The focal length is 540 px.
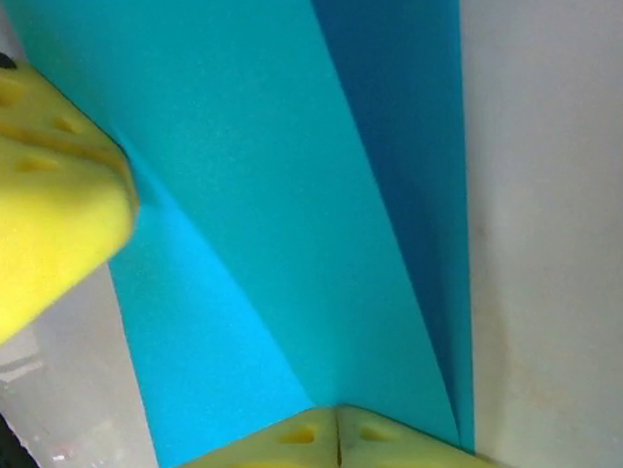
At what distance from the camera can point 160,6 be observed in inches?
3.20

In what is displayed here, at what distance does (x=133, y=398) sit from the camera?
0.534 feet

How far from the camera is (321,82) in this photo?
67 mm

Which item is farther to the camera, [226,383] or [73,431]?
[73,431]

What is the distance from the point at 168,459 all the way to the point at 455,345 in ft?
0.383

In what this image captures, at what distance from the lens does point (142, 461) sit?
7.01 inches

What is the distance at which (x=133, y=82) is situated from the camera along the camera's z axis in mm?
94

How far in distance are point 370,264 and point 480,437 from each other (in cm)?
2.8

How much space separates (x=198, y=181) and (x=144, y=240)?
30 mm

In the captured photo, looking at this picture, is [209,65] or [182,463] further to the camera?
[182,463]

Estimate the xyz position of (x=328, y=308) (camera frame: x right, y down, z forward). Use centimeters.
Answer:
(0.3, 1.1, 8.1)

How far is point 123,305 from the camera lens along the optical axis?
14.0cm

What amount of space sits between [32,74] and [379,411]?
96 mm

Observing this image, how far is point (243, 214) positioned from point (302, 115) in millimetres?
23

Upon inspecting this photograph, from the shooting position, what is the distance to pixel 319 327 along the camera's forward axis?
84mm

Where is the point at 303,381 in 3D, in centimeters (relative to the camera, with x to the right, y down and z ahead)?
(-0.1, 2.5, 9.3)

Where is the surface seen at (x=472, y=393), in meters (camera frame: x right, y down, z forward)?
(0.021, 0.021, 0.070)

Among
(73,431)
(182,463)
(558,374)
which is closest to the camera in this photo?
(558,374)

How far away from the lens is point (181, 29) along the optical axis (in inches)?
3.16

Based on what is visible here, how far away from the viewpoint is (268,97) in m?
0.074

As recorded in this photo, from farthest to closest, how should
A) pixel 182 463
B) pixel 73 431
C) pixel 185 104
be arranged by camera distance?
pixel 73 431, pixel 182 463, pixel 185 104

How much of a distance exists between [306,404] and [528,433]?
41 millimetres

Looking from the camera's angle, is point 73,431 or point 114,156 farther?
point 73,431
